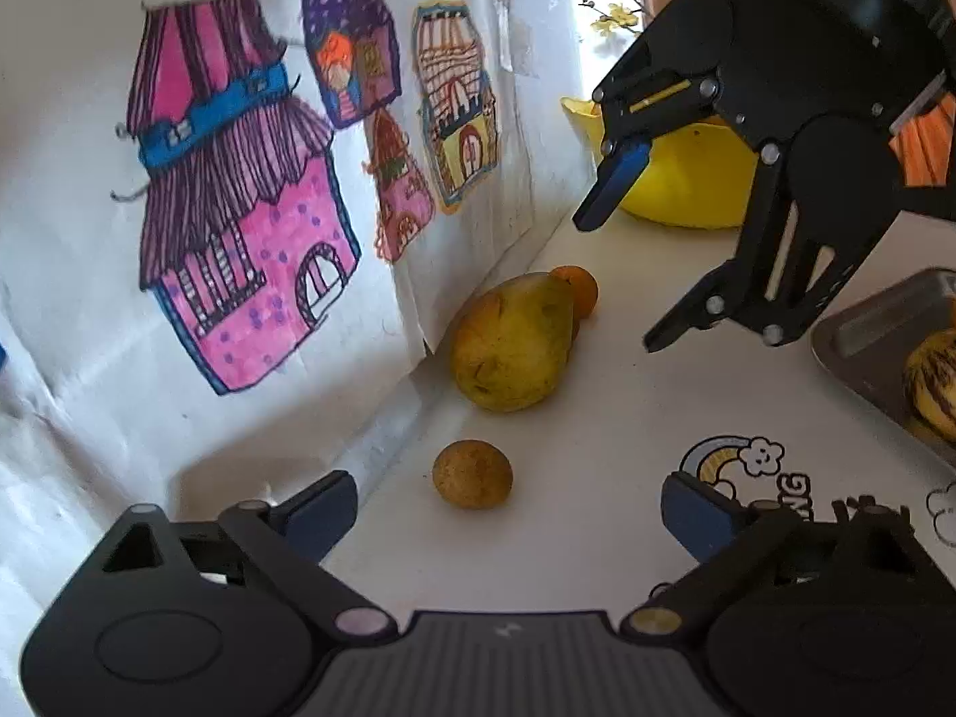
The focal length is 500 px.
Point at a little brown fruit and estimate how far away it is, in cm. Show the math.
Location: (472, 473)
Endpoints: (431, 475), (513, 475)
Size in pixels = 513 − 431 = 82 px
True size ≈ 3.0 cm
Depth = focal length × true size / size in pixels = 500 × 3.0 / 82 = 18.3 cm
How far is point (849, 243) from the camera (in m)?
0.131
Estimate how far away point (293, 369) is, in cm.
14.3
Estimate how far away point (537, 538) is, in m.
0.170
